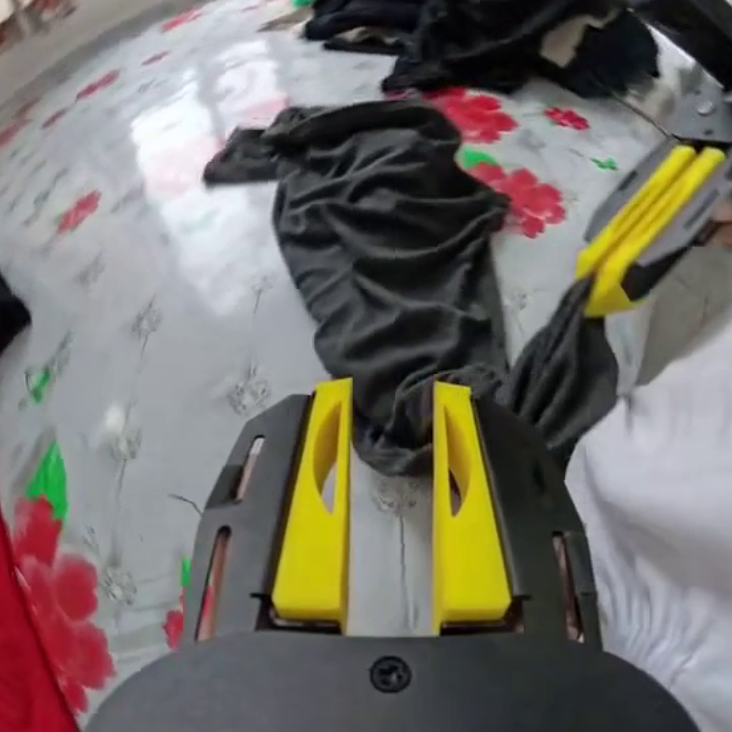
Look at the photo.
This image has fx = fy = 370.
The spot at pixel x=116, y=419 and the spot at pixel x=360, y=531: which is further from the camera? Answer in a sentence. Between the spot at pixel x=116, y=419 and the spot at pixel x=360, y=531, the more distant from the lens is the spot at pixel x=116, y=419.
The spot at pixel x=167, y=410: more than 60cm from the lens or not? No.
Is the spot at pixel x=428, y=247 more remote from the camera than the spot at pixel x=273, y=489? Yes.
In this image, is the spot at pixel x=406, y=178 over 80cm away from the camera? No.
What's the range from the camera to the spot at pixel x=634, y=330? Answer in a sentence. The picture puts the spot at pixel x=634, y=330 at a depth of 30.4cm.
